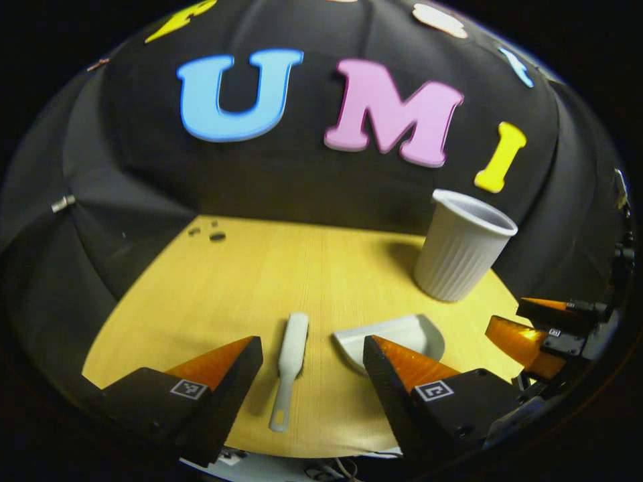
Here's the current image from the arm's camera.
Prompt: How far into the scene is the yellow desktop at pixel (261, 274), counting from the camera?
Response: around 19.8 inches

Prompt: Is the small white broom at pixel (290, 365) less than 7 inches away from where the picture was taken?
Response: no

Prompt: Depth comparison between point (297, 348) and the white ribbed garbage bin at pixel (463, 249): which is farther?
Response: the white ribbed garbage bin at pixel (463, 249)

